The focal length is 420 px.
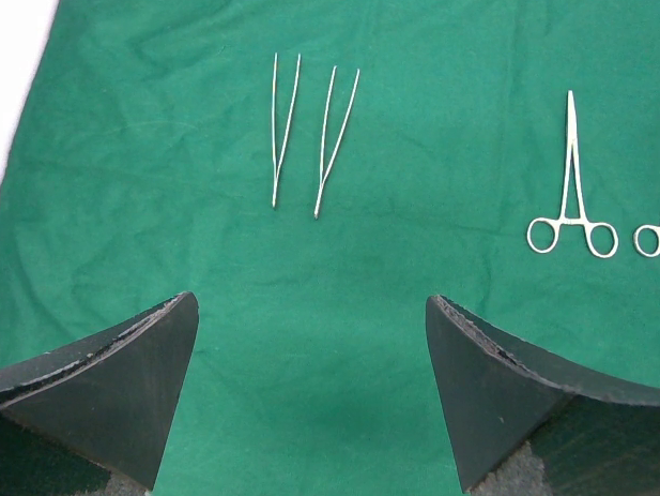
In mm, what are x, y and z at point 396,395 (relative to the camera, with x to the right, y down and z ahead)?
(51, 113, 320)

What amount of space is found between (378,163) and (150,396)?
27.9 cm

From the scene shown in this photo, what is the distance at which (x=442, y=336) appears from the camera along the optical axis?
5.12 inches

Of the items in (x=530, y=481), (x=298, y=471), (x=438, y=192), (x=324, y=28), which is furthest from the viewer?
(x=324, y=28)

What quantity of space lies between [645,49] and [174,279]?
0.440 m

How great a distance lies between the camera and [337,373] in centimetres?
32.4

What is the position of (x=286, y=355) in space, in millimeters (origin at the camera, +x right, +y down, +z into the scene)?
(-34, 84, 328)

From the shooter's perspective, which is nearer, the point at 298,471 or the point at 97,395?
the point at 97,395

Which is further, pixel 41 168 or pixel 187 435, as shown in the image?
pixel 41 168

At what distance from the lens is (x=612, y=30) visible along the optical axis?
0.362 m

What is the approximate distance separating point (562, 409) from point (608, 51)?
40.6 cm

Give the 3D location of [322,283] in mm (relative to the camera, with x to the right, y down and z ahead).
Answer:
(-6, 28, 336)

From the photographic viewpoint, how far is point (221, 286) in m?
0.338

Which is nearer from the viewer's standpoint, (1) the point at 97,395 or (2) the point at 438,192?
(1) the point at 97,395

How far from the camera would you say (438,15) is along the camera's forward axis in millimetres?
371

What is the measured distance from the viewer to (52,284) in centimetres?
34.4

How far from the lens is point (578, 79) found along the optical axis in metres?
0.356

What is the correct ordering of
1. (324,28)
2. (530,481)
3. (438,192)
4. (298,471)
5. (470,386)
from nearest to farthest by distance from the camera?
1. (530,481)
2. (470,386)
3. (298,471)
4. (438,192)
5. (324,28)

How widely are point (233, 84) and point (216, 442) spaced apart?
297 mm

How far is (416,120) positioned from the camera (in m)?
0.355

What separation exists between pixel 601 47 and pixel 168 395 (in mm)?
426

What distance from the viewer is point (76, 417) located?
0.077 meters

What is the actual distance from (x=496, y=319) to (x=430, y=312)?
0.205 meters
